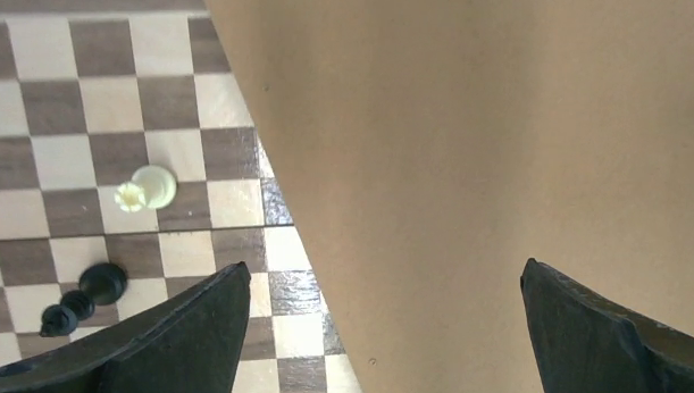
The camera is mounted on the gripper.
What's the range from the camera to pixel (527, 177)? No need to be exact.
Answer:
Maybe 30 cm.
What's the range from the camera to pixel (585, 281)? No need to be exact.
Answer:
Maybe 32 cm.
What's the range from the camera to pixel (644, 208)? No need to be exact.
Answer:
Maybe 31 cm.
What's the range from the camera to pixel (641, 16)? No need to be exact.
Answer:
Maybe 29 cm.
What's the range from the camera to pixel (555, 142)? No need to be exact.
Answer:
Maybe 30 cm.
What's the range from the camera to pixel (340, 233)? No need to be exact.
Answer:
Maybe 30 cm.
